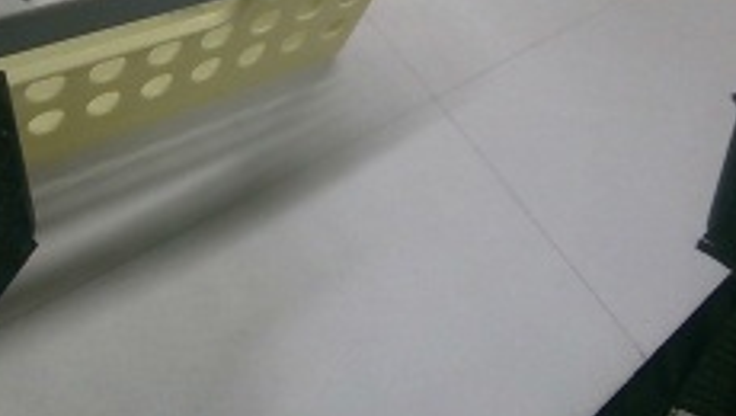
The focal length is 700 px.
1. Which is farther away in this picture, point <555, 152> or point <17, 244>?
point <555, 152>
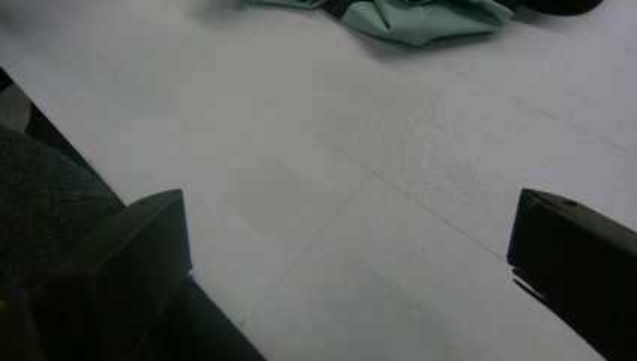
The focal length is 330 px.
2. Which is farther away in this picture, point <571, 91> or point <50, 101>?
point <50, 101>
